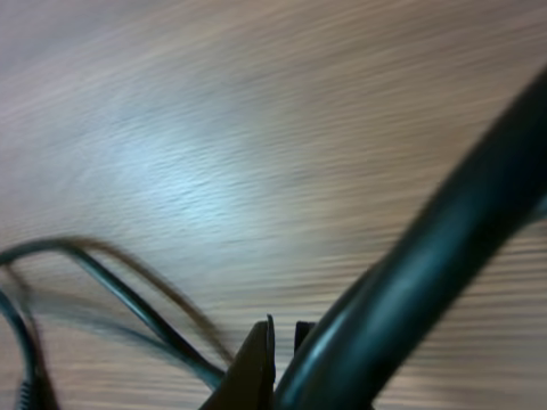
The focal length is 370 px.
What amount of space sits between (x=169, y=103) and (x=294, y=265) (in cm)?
7.7

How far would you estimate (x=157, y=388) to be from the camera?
0.16 m

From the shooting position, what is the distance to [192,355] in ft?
0.48

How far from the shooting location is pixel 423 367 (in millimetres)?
114

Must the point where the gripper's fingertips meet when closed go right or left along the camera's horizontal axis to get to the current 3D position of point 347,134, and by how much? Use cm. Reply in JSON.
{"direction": "right", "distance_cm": 1.9}

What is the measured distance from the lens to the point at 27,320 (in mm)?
184

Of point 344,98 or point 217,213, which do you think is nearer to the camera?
point 344,98

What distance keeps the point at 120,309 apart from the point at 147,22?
117 mm

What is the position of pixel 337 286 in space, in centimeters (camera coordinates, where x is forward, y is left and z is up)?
(12.2, -2.2, -2.7)

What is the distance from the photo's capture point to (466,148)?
4.08 inches

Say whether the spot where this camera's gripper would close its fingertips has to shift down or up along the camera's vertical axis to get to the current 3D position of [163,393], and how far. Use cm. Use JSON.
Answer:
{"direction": "down", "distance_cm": 4.4}

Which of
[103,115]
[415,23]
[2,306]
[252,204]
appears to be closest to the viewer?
[415,23]

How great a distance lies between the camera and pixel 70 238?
0.551 feet

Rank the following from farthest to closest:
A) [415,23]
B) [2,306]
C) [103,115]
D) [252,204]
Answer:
[2,306]
[103,115]
[252,204]
[415,23]

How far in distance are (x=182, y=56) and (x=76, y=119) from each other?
0.06 metres

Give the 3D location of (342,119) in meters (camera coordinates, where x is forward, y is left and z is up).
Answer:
(0.117, -0.022, 0.027)

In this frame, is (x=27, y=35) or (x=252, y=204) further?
(x=27, y=35)

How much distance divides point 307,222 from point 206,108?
55mm

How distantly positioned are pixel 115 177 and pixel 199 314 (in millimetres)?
66

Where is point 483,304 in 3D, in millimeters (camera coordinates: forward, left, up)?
(105, -62, -29)

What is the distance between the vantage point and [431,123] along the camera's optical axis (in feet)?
0.35

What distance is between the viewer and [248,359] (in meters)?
0.07

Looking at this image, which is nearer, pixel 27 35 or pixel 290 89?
pixel 290 89

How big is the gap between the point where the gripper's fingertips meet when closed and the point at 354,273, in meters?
0.04

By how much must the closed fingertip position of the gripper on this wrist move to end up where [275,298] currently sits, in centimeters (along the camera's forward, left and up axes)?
(3.7, 0.3, 0.1)

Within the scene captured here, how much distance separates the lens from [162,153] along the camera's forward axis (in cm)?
14.5

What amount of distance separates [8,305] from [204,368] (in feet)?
0.37
